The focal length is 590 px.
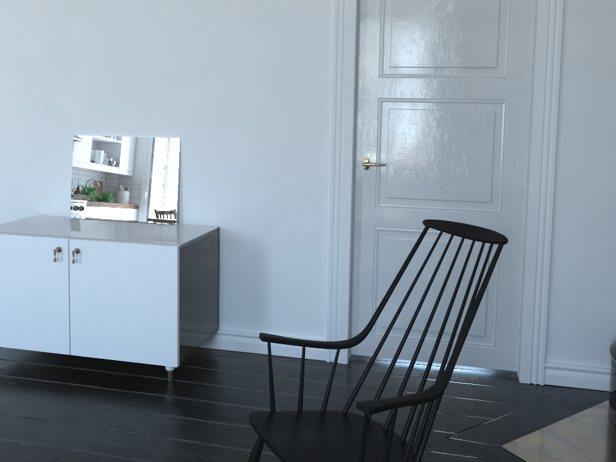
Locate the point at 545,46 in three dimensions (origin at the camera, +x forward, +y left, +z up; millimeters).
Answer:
(2845, -1198, 927)

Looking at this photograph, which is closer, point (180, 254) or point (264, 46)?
point (264, 46)

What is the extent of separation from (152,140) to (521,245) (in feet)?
7.11

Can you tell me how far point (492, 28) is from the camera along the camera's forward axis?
296cm

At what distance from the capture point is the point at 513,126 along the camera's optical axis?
3029mm

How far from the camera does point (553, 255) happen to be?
3.06 metres

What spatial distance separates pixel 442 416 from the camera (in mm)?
2832

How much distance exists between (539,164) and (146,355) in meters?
2.22

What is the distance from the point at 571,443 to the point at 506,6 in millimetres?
2102

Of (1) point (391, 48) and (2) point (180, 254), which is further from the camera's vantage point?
(2) point (180, 254)

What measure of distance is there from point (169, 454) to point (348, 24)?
7.27ft

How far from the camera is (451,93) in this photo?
3.07 metres

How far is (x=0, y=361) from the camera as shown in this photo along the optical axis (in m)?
3.37

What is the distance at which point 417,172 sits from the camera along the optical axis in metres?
3.19

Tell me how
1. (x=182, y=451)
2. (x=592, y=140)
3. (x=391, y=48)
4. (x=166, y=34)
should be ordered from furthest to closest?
(x=166, y=34), (x=391, y=48), (x=592, y=140), (x=182, y=451)

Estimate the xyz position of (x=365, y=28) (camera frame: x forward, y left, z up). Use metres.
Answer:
(3.11, -0.32, 1.11)

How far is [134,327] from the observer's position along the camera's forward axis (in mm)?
3051

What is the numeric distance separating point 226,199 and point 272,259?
43 centimetres

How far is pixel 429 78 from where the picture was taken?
3.08 meters

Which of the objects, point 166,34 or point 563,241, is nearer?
point 563,241

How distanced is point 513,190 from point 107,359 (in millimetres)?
2419

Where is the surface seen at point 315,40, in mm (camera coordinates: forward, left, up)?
(3128, -43, 1041)

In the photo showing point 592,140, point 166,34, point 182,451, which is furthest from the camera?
point 166,34
